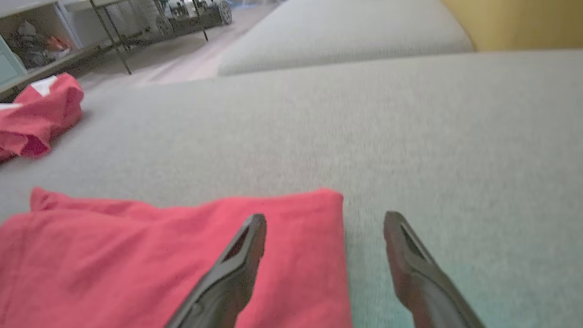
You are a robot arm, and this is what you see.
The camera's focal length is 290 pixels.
The distance from the camera to point (x=522, y=110) comes out to 0.23 m.
As for point (x=20, y=57) and point (x=492, y=280), the farther away is point (x=20, y=57).
The distance from the camera to point (x=241, y=92) comes out to 0.38 m.
